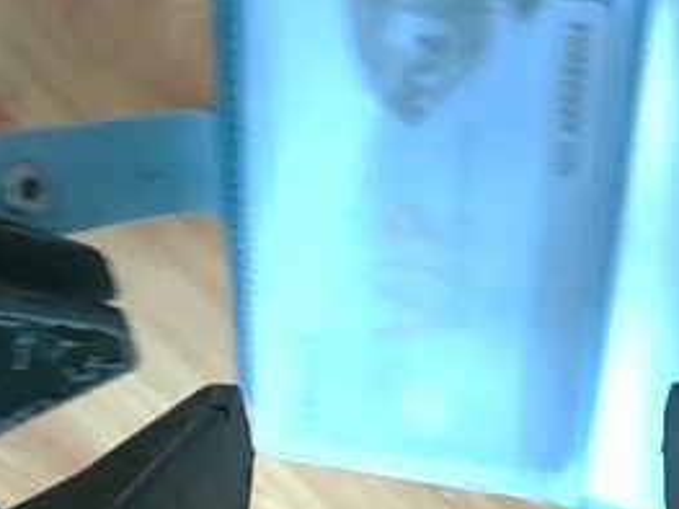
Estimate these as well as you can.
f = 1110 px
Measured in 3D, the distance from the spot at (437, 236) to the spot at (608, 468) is 5 cm.
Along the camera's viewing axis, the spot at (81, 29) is 24 cm out.
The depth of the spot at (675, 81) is 16 cm.
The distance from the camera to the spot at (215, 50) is 21 cm.
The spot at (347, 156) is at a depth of 19 cm.
